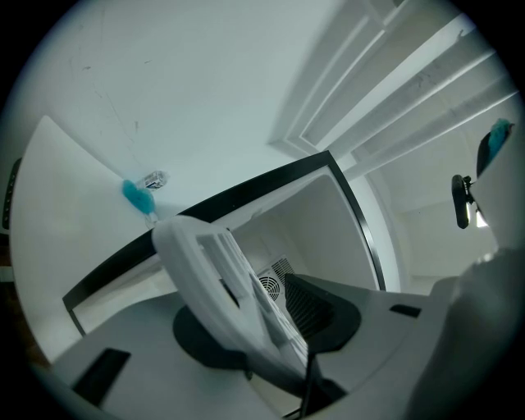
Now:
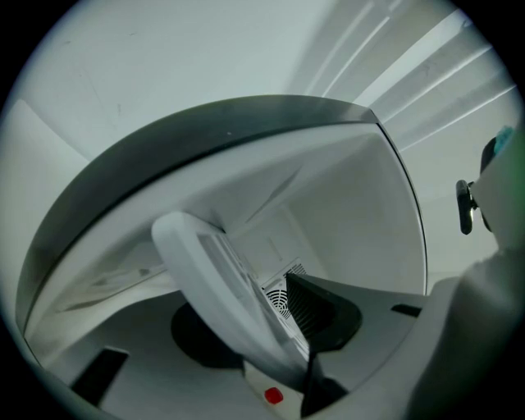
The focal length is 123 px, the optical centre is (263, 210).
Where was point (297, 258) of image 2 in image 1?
[283, 254]
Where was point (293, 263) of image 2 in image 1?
[279, 258]
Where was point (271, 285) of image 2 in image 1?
[261, 273]
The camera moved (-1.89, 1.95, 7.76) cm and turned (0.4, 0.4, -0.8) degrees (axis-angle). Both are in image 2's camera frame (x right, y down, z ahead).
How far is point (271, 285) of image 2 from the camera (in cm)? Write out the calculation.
Match in image 1: (261, 273)
Lens distortion: too large to triangulate
Depth ≈ 21.1 cm
